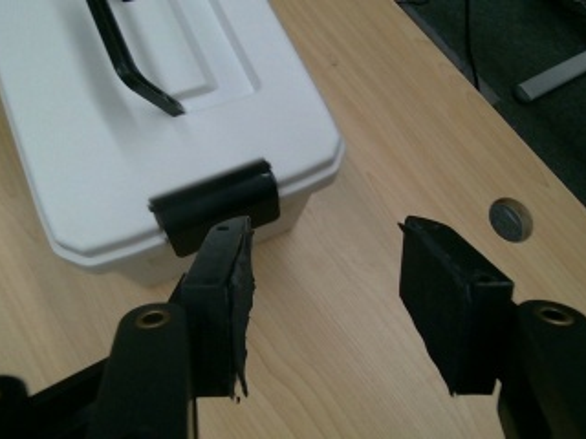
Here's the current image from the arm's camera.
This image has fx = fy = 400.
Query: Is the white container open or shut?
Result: The white container is shut, with its lid in place.
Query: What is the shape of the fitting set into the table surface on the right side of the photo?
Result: The fitting in the table surface is round.
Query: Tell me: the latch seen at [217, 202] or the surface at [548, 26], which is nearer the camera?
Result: the latch seen at [217, 202]
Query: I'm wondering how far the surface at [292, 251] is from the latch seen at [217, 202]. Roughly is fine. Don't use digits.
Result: seven inches
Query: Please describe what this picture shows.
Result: The picture shows a white plastic box with a black handle and a black latch on a light wood-grain table, with the two dark fingers of a gripper in the foreground.
